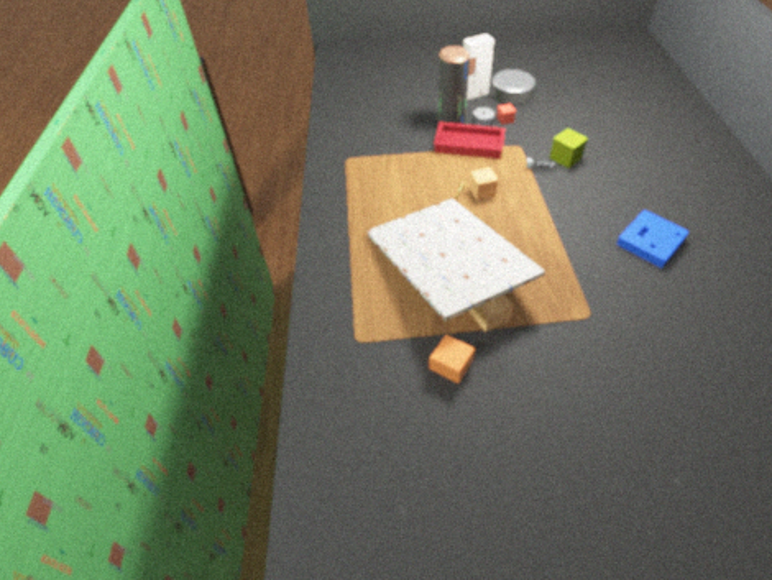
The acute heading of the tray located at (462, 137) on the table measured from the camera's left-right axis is 12 degrees.
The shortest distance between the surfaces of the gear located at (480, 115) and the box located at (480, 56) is 6.5 centimetres.
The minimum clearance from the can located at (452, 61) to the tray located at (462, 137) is 1.5 centimetres.
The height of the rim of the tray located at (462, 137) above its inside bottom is 1.3 centimetres.
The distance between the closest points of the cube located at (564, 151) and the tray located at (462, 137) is 8.4 centimetres.
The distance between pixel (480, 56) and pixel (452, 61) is 13.7 centimetres.
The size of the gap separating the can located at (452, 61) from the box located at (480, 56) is 5.8 centimetres.
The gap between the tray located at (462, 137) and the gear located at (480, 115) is 2.7 centimetres.
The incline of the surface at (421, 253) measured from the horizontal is 11 degrees.
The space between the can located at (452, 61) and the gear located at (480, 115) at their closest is 1.3 centimetres.
